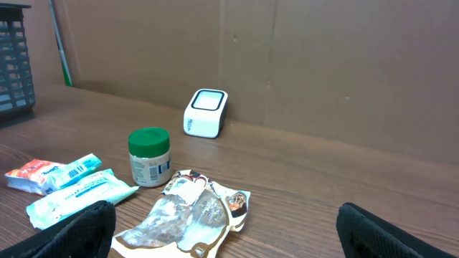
Question: how much to nudge the hand left or right for the bottle
Report lengths in inches.
Answer: I need to move sideways to line up with the bottle, and the move is 5.0 inches left.

Question: Sideways distance, fingertips to the packet at 99,186? Report lengths in inches.
Answer: Lining my fingers up with the packet at 99,186 takes a sideways move of 7.6 inches left.

Question: how far do I still have to push forward to be even with the packet at 99,186
Report lengths in inches.
Answer: For the fingertips to be even with the packet at 99,186, the arm must advance 8.1 inches.

Question: Along the direction of approach, how far does the bottle lie ahead of the tips? Report lengths in inches.
Answer: Ignoring sideways offset, the bottle is ahead of the fingertips along the gripper's axis by 10.2 inches.

